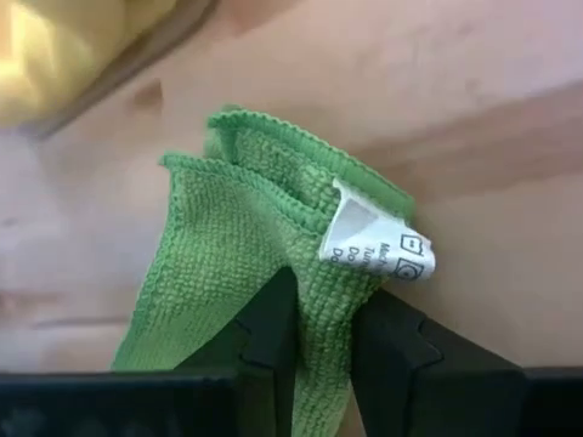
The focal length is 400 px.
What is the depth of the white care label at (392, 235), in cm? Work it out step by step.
Real size ≈ 2.2 cm
Opposite edges: (331, 220), (430, 245)
Apparent size = √((430 - 331)² + (245 - 220)²) = 102 px
Distance = focal length × real size / apparent size = 400 × 2.2 / 102 = 8.6 cm
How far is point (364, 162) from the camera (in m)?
0.110
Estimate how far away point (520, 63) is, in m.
0.090
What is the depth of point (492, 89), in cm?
9.3
